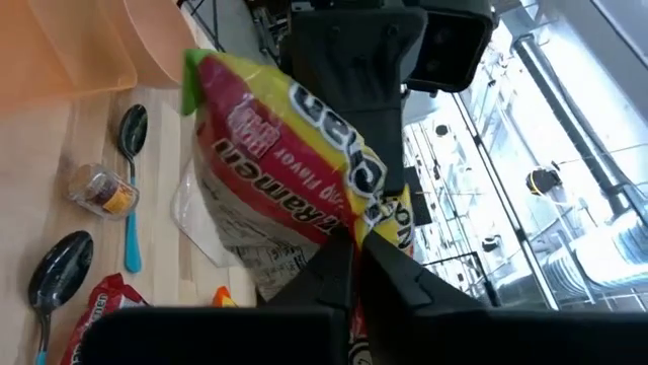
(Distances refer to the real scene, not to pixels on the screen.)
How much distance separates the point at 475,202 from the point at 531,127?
1.073m

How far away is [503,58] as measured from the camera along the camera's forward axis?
12.825 feet

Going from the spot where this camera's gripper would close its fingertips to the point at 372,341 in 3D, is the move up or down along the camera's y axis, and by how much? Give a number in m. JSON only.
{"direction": "down", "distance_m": 0.022}

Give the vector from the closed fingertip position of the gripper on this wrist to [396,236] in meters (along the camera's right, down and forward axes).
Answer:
(0.014, -0.001, 0.001)

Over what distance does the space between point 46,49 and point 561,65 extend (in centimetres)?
420.2

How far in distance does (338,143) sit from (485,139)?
4628 millimetres

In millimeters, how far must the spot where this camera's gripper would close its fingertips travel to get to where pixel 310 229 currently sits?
16

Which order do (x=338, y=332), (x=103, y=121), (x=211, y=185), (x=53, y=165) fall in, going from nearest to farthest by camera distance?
(x=338, y=332) → (x=211, y=185) → (x=53, y=165) → (x=103, y=121)

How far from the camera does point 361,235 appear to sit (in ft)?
0.314

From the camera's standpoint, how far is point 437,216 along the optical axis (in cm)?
425.9

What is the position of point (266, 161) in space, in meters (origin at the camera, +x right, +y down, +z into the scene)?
(-0.016, -0.006, 0.093)

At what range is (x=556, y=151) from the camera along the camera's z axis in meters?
3.433

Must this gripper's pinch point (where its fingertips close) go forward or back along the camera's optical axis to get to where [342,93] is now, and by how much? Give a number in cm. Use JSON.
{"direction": "forward", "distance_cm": 2.6}

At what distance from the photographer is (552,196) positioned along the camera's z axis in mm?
3514

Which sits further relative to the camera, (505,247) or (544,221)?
(505,247)

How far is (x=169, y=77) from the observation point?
1.341 ft

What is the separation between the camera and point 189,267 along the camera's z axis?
45.8 centimetres

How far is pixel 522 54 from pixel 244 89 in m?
4.492

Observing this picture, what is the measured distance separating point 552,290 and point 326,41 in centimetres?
443.8

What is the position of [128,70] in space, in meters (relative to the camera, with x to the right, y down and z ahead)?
(-0.209, -0.122, 0.350)

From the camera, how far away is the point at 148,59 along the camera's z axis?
379mm

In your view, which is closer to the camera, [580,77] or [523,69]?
[580,77]

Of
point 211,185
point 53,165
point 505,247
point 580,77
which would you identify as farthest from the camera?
point 505,247

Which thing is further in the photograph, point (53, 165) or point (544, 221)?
point (544, 221)

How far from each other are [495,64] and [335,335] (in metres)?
4.745

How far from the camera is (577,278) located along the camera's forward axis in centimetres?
332.7

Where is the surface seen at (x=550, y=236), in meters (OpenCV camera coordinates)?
(2.467, 0.569, 3.555)
